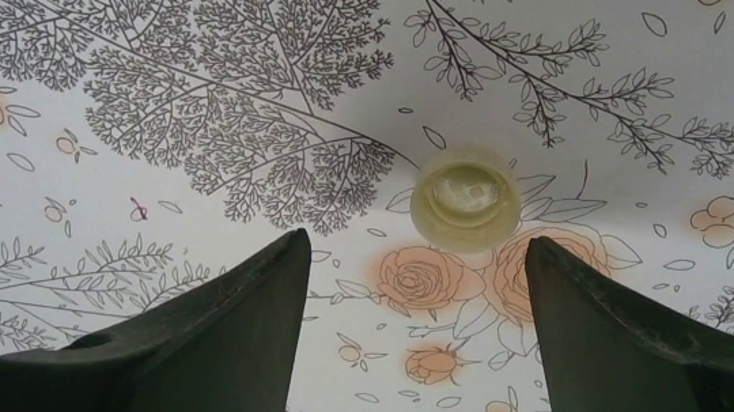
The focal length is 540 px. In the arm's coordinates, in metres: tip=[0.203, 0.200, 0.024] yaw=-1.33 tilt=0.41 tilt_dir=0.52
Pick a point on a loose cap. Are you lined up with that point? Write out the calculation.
Loose cap: pixel (464, 197)
Where the gripper would land: (422, 216)
Gap right in the image ~ 0.012 m
Gap up in the image ~ 0.006 m
Image right, in the arm's axes = (cos(yaw), sin(yaw)) = (cos(-1.33), sin(-1.33)) = (0.238, -0.971)
Image up, in the arm's axes = (-sin(yaw), cos(yaw)) = (0.971, 0.238)
Move = gap right * image right + gap up * image up = 0.012 * (0.238, -0.971) + 0.006 * (0.971, 0.238) = (0.009, -0.010) m
New position = tip + move = (0.203, 0.200) + (0.009, -0.010) = (0.212, 0.190) m
Length of the move = sqrt(0.009**2 + (-0.010)**2) = 0.013 m
Lined up (within 0.02 m)? 0.013 < 0.02, so yes
